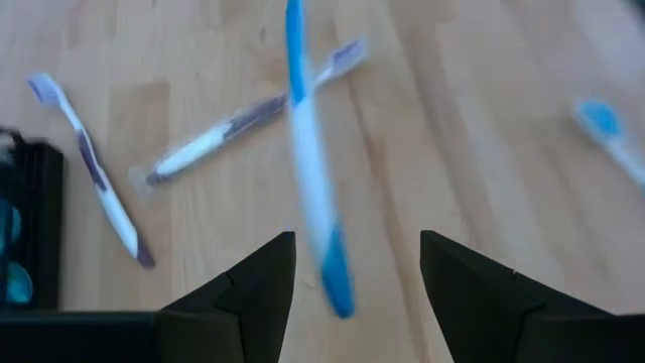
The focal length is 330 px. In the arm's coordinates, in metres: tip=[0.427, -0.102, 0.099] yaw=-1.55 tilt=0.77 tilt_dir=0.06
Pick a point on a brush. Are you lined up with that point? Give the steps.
Brush: at (47, 91)
Where the gripper would land, going straight down: (349, 281)
Gap right in the image ≈ -0.227 m
Gap up in the image ≈ 0.141 m
Image right, in the arm's axes = (cos(yaw), sin(yaw)) = (cos(-1.55), sin(-1.55)) = (0.021, -1.000)
Image up, in the arm's axes = (-sin(yaw), cos(yaw)) = (1.000, 0.021)
Move = gap right × image right + gap up × image up = -0.227 × (0.021, -1.000) + 0.141 × (1.000, 0.021) = (0.136, 0.230) m
New position = tip + move = (0.427, -0.102) + (0.136, 0.230) = (0.563, 0.128) m
Distance to move = √(0.136² + 0.230²) = 0.267 m
Lined up (within 0.02 m)? 0.267 ≥ 0.02, so no
